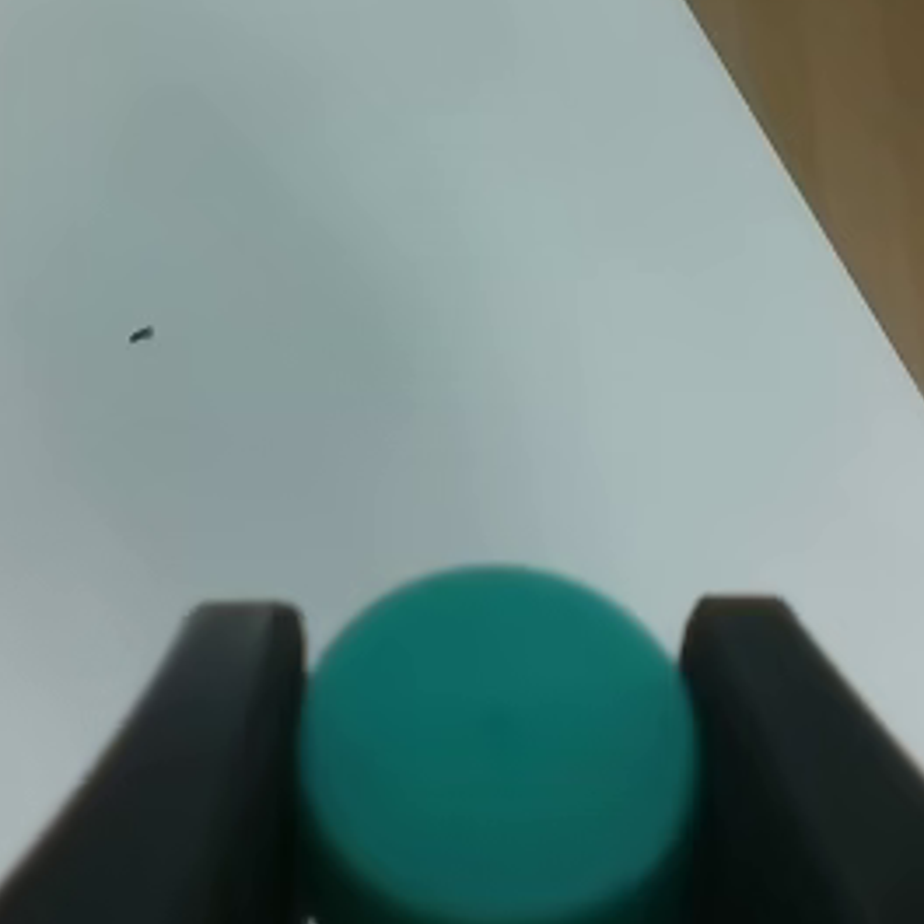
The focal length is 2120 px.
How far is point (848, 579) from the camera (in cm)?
61.8
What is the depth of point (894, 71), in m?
2.456
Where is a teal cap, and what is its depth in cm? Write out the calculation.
Location: (495, 747)
Edge pixels: (302, 803), (694, 803)
Size in the image = 694 - 302 = 392 px
True size: about 1.8 cm
Distance from the camera = focal length * true size / size in the image = 2120 * 1.8 / 392 = 9.7 cm
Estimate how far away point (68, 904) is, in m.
0.083
